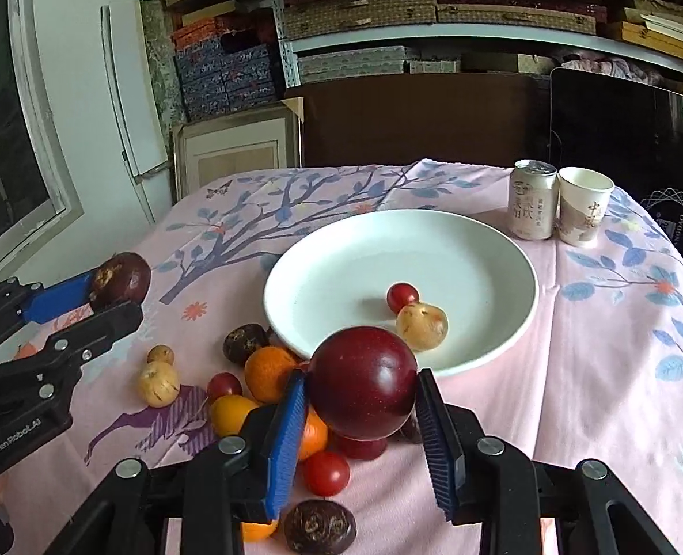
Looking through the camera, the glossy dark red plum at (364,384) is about 109 mm away.
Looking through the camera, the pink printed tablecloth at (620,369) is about 214 mm away.
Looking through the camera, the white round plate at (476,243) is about 372 mm away.
